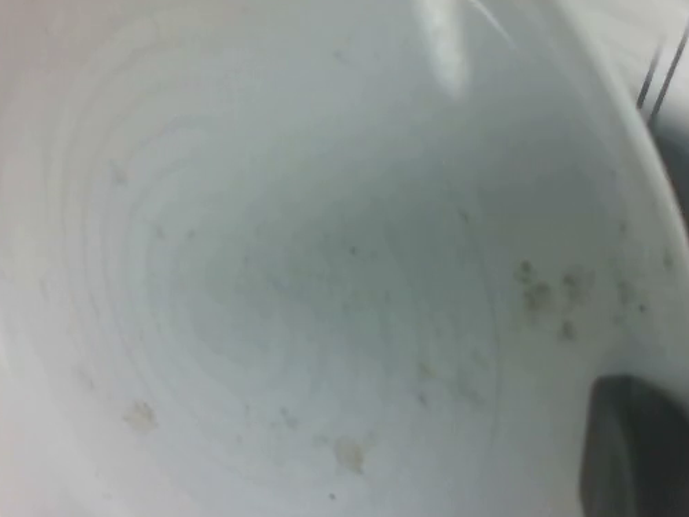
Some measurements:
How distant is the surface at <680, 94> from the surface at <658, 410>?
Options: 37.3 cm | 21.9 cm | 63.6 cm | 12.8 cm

37.3 cm

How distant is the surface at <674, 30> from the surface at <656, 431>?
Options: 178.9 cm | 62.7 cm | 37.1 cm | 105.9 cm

37.1 cm

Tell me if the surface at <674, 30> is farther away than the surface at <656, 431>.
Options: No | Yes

Yes

